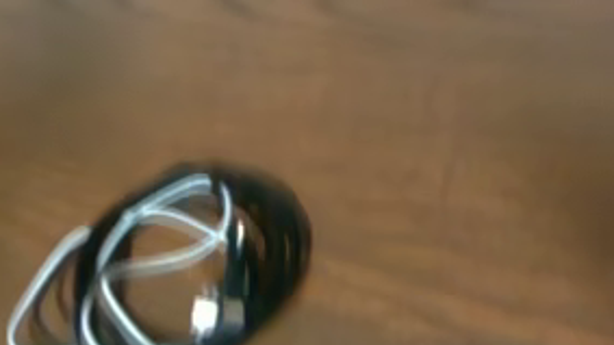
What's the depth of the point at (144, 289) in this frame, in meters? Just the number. 0.453
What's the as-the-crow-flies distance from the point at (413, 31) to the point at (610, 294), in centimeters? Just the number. 22.5
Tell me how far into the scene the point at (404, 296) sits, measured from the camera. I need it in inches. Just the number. 15.8
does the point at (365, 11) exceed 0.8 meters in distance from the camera No.
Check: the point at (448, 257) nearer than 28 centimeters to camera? No.
